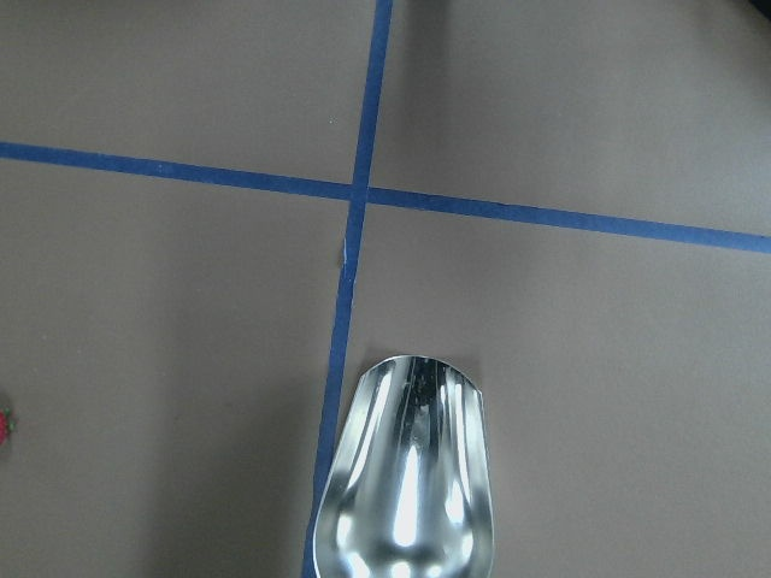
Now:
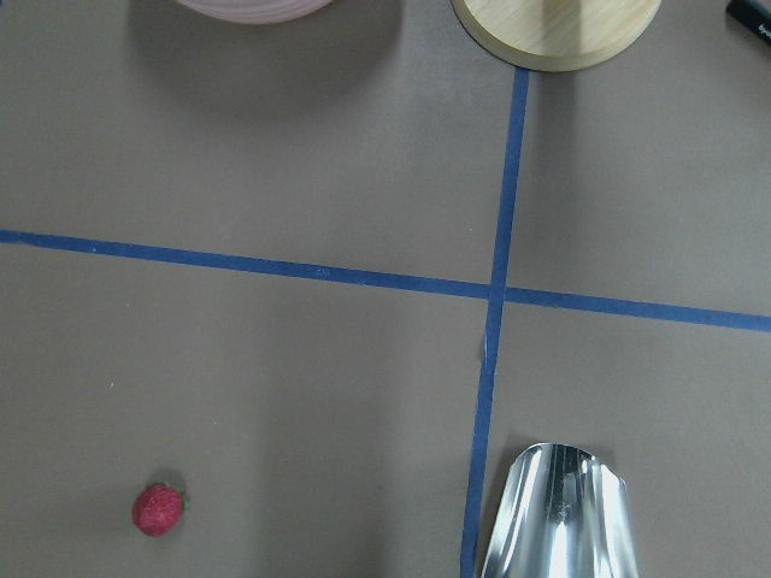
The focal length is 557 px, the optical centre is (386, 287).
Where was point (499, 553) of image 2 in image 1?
[345, 473]
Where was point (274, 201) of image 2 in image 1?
[109, 87]
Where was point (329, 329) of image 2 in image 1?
[172, 232]
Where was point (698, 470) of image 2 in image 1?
[566, 383]
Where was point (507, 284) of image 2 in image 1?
[370, 184]
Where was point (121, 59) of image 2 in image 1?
out of view
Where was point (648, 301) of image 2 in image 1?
[521, 204]
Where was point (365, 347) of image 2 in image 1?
[212, 253]
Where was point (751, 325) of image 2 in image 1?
[627, 230]
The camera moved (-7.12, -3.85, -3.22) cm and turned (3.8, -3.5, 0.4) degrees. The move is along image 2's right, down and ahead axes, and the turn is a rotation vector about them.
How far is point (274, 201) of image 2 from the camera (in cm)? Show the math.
Same point in image 1: (109, 87)
Lens distortion: small
With the camera's turn undone = (109, 87) rotated by (-3.8, 3.5, -0.4) degrees = (154, 134)
Shift in x = 154 - 274 = -120 px
Pixels from centre = 154 - 386 = -232 px
Depth = (focal length * move right - pixels from centre * move ahead) / shift = (557 * (-7.12) - (-232) * (-3.22)) / (-120) = (-3965.84 - 747.04) / (-120) = -4712.88 / (-120) = 39.3 cm
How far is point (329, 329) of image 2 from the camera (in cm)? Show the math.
Same point in image 1: (172, 232)
Lens distortion: small
With the camera's turn undone = (172, 232) rotated by (-3.8, 3.5, -0.4) degrees = (211, 271)
Shift in x = 211 - 329 = -118 px
Pixels from centre = 211 - 386 = -175 px
Depth = (focal length * move right - pixels from centre * move ahead) / shift = (557 * (-7.12) - (-175) * (-3.22)) / (-118) = (-3965.84 - 563.5) / (-118) = -4529.34 / (-118) = 38.4 cm
